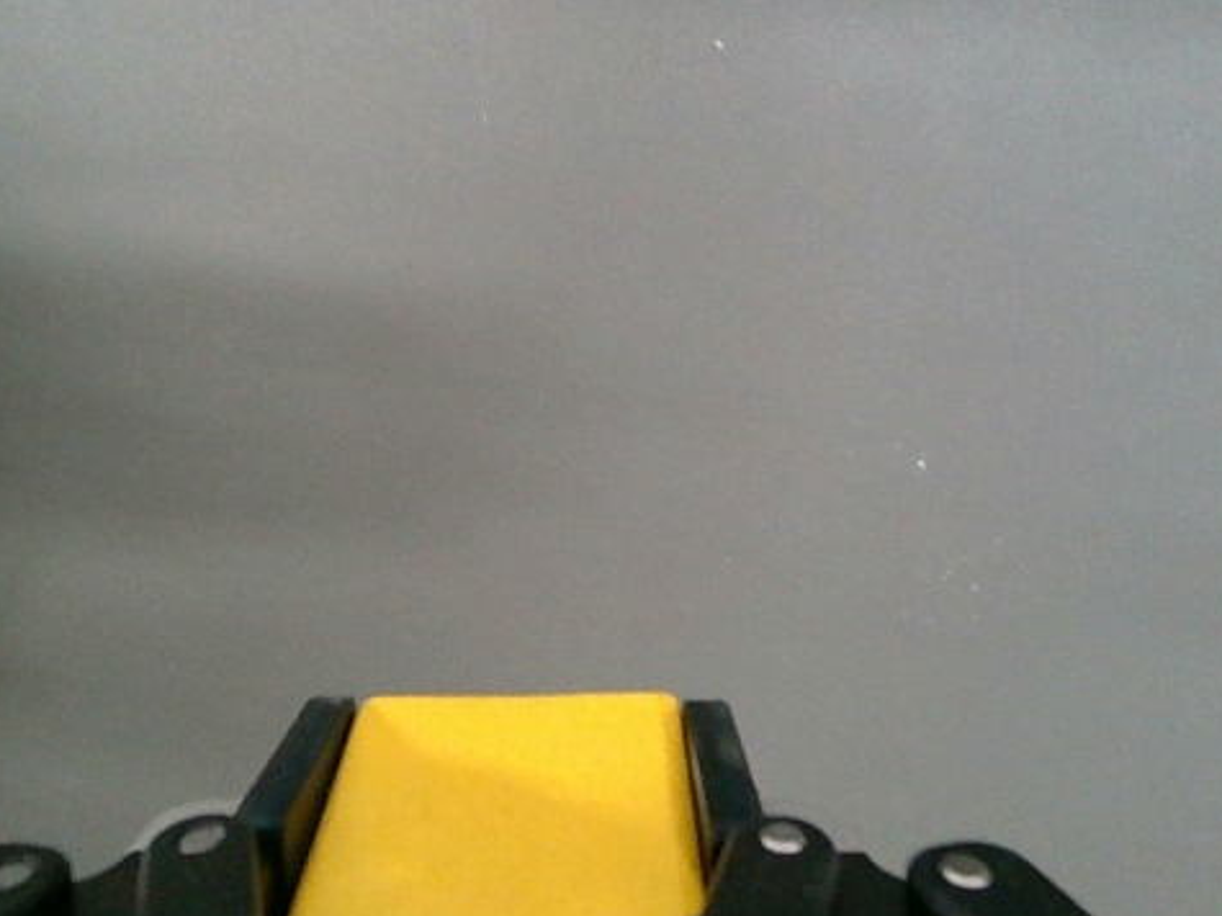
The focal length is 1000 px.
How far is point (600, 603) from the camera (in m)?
0.623
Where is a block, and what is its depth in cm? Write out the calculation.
Location: (500, 873)
Opposite edges: (310, 860), (698, 860)
Size in pixels = 698 − 310 = 388 px
Physical size ≈ 4.8 cm
Distance from the camera = focal length × physical size ÷ size in pixels = 1000 × 4.8 ÷ 388 = 12.4 cm
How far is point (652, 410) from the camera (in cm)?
57.7
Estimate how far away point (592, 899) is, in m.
0.115
